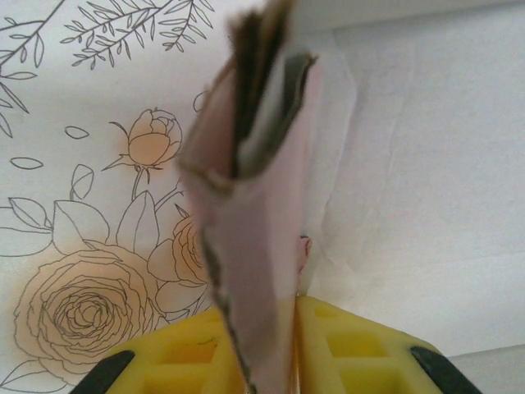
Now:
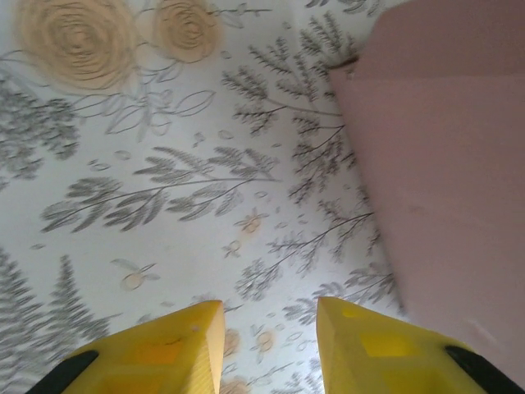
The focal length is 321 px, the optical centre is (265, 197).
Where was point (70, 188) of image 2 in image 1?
out of view
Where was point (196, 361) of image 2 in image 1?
on the gripper
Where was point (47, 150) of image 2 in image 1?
out of view
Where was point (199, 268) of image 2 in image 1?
out of view
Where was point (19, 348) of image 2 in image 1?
out of view
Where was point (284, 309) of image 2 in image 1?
out of view
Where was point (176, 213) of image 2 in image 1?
out of view
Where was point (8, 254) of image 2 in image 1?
out of view
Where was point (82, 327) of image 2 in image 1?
out of view
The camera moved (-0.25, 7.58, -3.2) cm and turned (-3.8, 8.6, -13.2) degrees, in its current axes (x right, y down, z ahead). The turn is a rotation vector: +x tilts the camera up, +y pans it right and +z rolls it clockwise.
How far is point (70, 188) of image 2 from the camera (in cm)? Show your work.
Same point in image 1: out of view, so can't triangulate
Depth ~ 12.9 cm
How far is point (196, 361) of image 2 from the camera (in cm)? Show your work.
Same point in image 1: it moves with the camera, so can't triangulate
Depth ~ 6.3 cm
